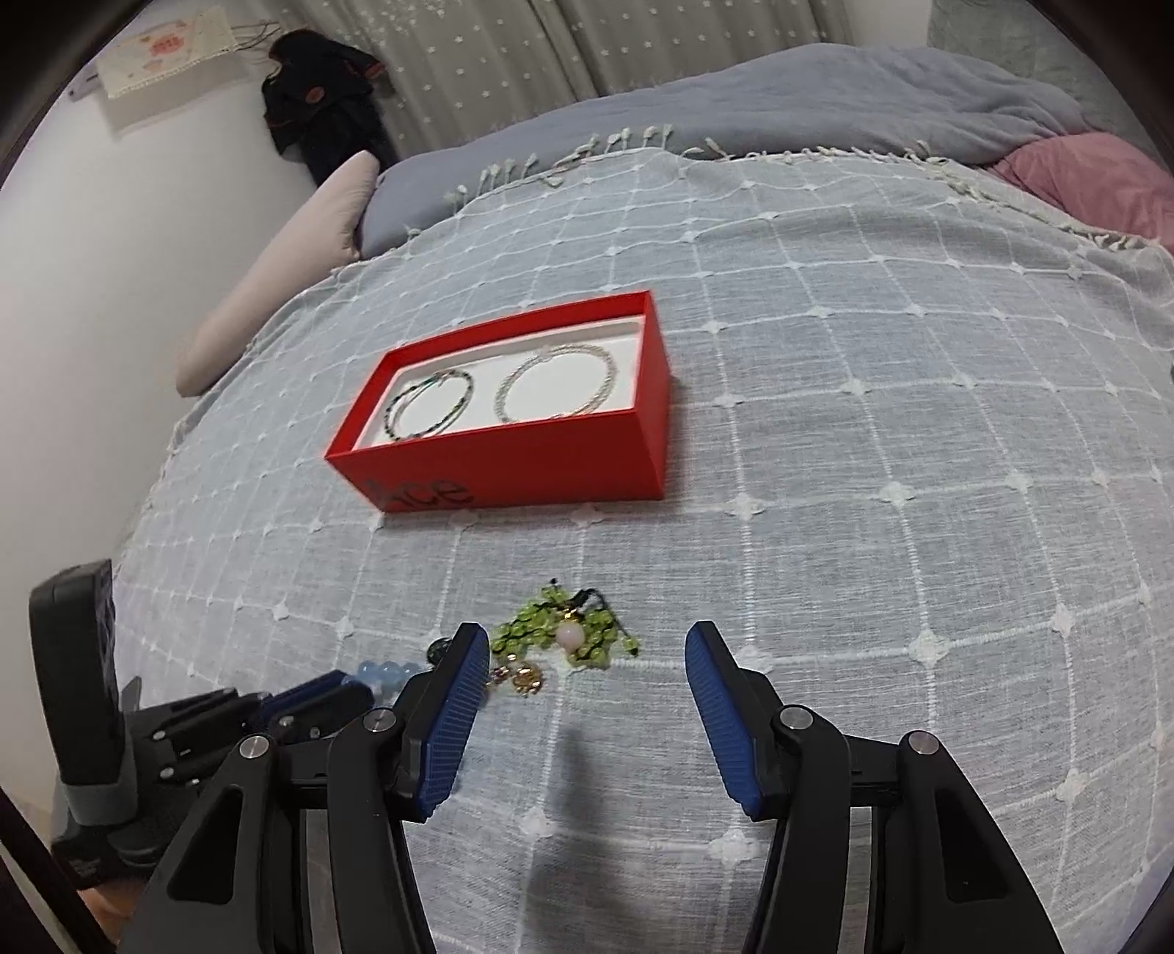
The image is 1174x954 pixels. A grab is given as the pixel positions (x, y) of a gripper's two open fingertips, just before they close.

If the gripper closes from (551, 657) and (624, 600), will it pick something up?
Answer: Yes

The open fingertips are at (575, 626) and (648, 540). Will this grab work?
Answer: No

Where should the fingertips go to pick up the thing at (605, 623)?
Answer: [[549, 670], [630, 586]]

